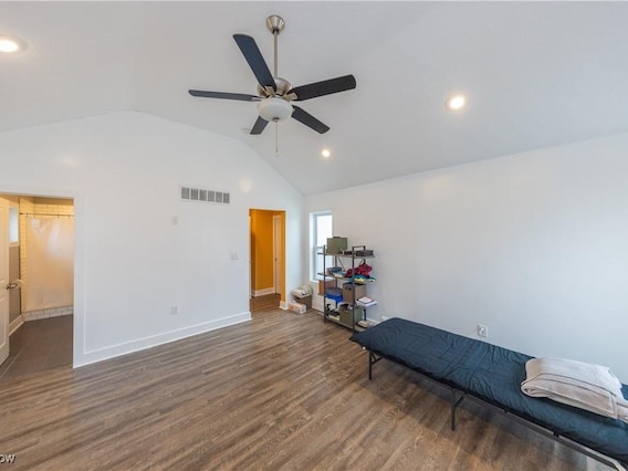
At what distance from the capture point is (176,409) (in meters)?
2.08

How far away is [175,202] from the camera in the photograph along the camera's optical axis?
3381 millimetres

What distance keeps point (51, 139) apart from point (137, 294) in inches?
80.0

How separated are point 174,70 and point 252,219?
4.09 m

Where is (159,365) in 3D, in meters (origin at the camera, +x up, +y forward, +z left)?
(-1.56, 2.76, 1.86)

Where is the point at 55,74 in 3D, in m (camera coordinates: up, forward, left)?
(1.26, 1.77, 2.02)

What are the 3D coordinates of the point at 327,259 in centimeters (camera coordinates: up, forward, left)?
(-47, 471, -27)

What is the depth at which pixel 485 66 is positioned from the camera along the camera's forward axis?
74.9 inches

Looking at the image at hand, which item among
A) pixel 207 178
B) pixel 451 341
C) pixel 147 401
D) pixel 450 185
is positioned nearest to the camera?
pixel 147 401

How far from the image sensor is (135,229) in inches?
121

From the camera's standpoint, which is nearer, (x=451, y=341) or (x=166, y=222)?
(x=451, y=341)

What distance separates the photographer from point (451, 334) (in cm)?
273

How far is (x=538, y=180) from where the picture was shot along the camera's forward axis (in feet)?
8.12

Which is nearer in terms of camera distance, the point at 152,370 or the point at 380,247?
the point at 152,370

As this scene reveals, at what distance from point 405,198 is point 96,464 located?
4049 mm

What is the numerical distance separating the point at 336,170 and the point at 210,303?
301 centimetres

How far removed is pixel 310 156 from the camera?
3.79m

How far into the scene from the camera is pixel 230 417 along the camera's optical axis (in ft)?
6.59

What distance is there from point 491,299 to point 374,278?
1.55 metres

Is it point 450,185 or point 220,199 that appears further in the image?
point 220,199

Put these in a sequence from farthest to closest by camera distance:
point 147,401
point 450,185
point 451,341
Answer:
1. point 450,185
2. point 451,341
3. point 147,401

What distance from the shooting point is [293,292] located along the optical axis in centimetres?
485

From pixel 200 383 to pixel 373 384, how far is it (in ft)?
6.01
